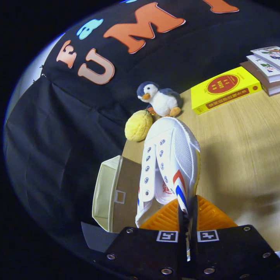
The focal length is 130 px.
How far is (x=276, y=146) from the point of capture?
15.8 cm

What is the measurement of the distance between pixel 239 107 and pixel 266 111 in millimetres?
95

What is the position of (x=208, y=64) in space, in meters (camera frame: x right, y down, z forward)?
(0.303, -0.461, 0.477)

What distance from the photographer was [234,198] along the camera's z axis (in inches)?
7.52

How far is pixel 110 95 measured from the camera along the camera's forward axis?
97.4cm

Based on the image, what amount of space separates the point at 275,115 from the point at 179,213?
35.8 centimetres

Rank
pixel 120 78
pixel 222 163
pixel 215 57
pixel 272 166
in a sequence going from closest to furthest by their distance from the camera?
pixel 272 166
pixel 222 163
pixel 215 57
pixel 120 78

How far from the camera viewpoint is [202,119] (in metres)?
0.403

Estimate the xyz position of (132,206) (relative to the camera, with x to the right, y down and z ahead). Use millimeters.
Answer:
(-38, 209, 316)

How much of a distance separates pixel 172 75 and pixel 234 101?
44.3 cm

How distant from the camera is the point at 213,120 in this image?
361 millimetres

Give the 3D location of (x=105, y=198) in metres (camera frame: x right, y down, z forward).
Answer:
(-0.163, 0.257, 0.460)

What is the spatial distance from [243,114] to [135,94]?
0.753 meters

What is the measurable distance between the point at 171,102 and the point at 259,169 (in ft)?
1.456

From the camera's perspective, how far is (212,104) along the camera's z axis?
1.227ft

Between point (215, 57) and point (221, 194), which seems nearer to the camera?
point (221, 194)

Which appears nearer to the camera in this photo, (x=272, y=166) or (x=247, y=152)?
(x=272, y=166)

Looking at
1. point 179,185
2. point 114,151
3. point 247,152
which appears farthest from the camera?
point 114,151

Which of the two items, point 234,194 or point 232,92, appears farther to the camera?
point 232,92

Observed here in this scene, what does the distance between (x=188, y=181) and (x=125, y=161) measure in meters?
0.262

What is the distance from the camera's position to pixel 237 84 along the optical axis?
30.2 cm

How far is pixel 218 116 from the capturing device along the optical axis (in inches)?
13.74

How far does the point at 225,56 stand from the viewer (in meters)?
0.390
